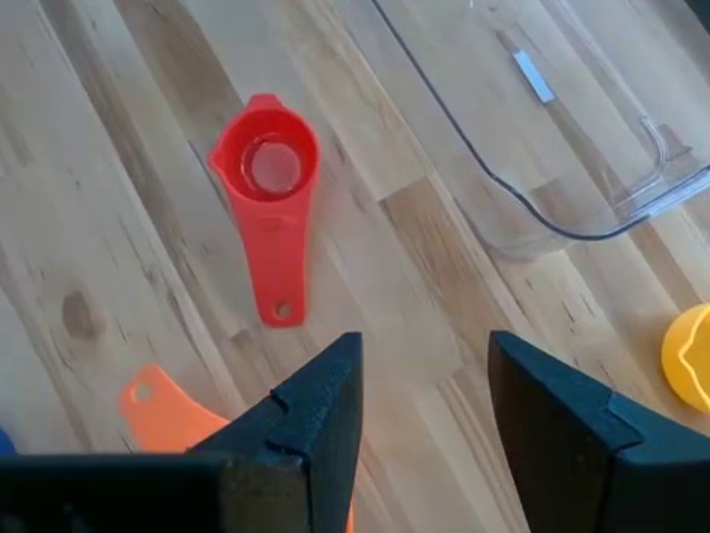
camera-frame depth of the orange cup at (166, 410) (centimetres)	25.5
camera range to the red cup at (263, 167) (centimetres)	31.8
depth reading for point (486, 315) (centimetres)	30.6
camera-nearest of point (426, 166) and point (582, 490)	point (582, 490)
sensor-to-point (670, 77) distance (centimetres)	33.1
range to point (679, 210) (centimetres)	31.4
